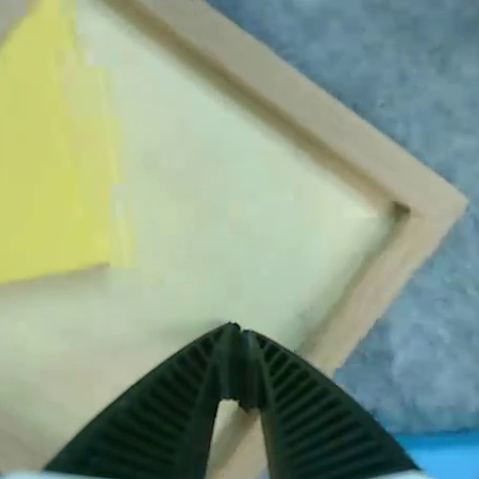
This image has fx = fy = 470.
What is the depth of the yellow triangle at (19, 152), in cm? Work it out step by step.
Physical span ~ 5.8 cm
Opposite edges: (19, 25), (19, 278)
Apparent span = 278 - 25 = 253 px
Distance from the camera = focal length * physical span / apparent span = 470 * 5.8 / 253 = 10.8 cm
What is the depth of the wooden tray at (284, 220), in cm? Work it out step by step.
Physical span ~ 12.0 cm
Opposite edges: (0, 468), (296, 72)
Apparent span = sqrt((296 - 0)**2 + (468 - 72)**2) = 494 px
Distance from the camera = focal length * physical span / apparent span = 470 * 12.0 / 494 = 11.4 cm
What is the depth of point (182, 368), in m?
0.102
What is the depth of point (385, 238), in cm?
11.2
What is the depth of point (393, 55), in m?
0.113
